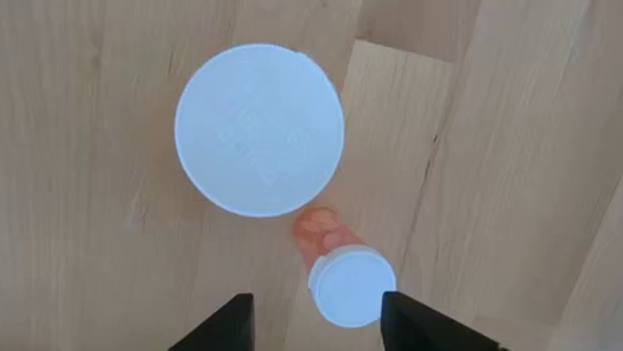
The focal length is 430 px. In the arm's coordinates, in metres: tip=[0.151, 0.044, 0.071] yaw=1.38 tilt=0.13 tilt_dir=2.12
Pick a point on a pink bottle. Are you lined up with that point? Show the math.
Pink bottle: at (353, 277)
Where the gripper would land: (307, 276)
Offset right in the picture ~ 0.013 m
Offset up in the picture ~ 0.001 m
Picture right, in the arm's axes = (cos(yaw), sin(yaw)) = (cos(1.38), sin(1.38)) = (0.190, 0.982)
Picture up, in the arm's axes = (-sin(yaw), cos(yaw)) = (-0.982, 0.190)
Move = offset right * picture right + offset up * picture up = 0.013 * (0.190, 0.982) + 0.001 * (-0.982, 0.190) = (0.001, 0.013) m
Goal = tip + move = (0.151, 0.044) + (0.001, 0.013) = (0.152, 0.057) m
Distance to move = sqrt(0.001**2 + 0.013**2) = 0.013 m
Lined up (within 0.02 m)? 0.013 < 0.02, so yes
